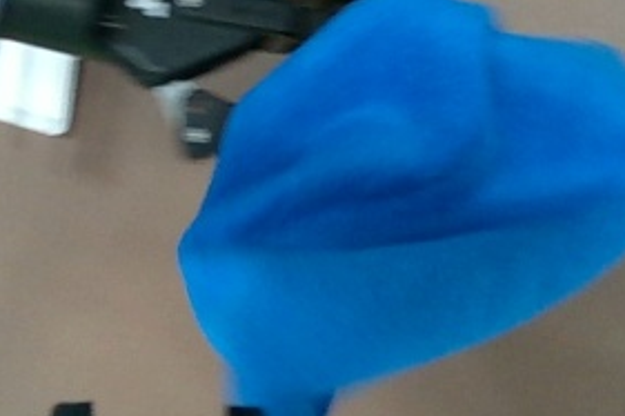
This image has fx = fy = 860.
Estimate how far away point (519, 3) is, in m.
0.510
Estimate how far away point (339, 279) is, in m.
0.178
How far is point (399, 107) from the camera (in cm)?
19.5
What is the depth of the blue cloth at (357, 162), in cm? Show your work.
True span ≈ 7.9 cm
Endpoints: (278, 67), (499, 332)
Span in the image = √((499 - 278)² + (332 - 67)²) = 345 px
Distance from the camera = focal length · true span / span in the image = 860 · 7.9 / 345 = 19.7 cm
